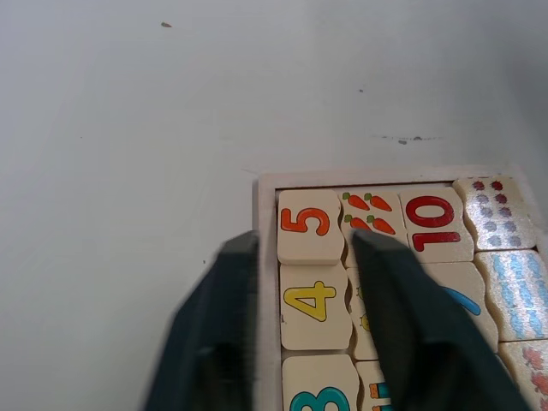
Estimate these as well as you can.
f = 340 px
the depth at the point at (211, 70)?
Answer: 19.9 cm
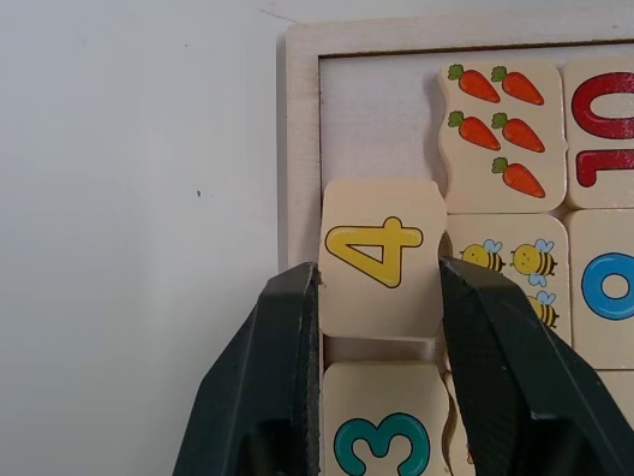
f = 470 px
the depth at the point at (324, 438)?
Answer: 10.8 cm
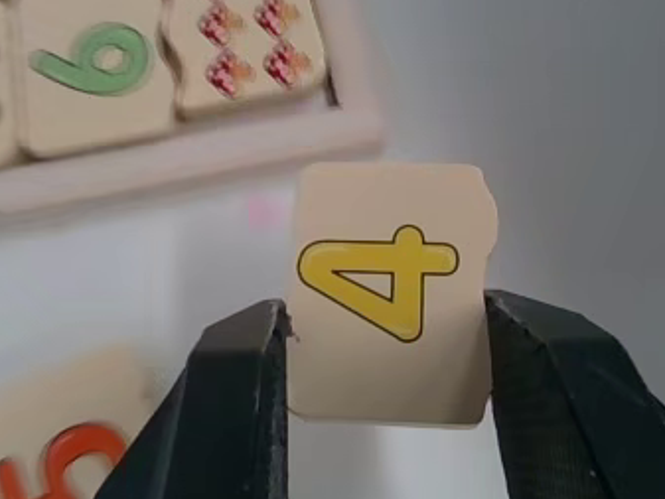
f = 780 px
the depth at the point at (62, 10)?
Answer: 14.4 cm
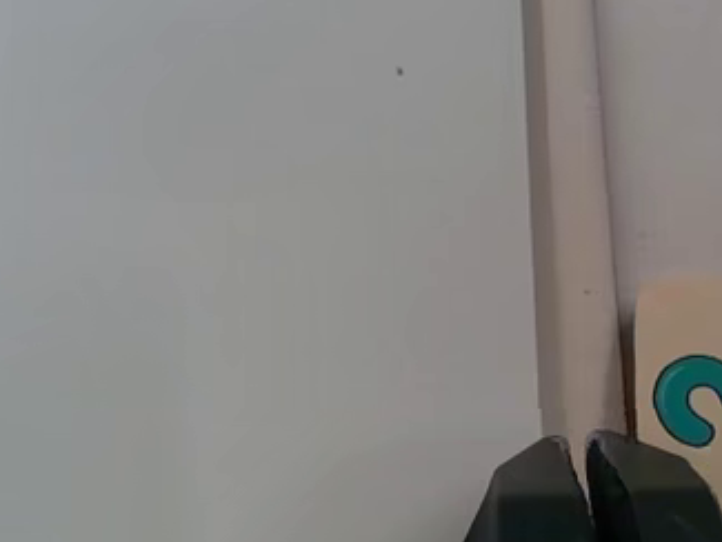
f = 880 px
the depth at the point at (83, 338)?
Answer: 13.6 cm
